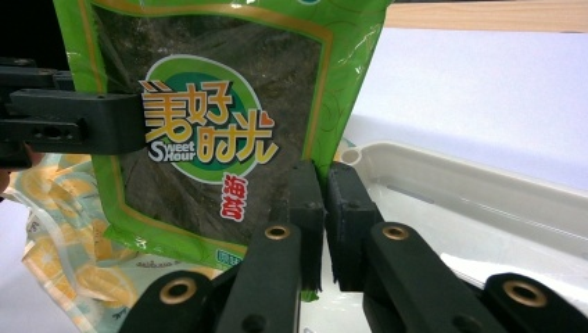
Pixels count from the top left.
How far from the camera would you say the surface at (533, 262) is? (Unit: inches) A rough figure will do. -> 7 in
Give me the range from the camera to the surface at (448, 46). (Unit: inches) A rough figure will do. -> 12 in
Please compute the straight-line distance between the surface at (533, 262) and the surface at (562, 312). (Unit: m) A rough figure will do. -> 0.16 m
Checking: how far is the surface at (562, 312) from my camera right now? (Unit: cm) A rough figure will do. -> 5 cm
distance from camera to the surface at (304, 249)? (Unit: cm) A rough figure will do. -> 7 cm
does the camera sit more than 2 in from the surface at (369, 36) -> yep
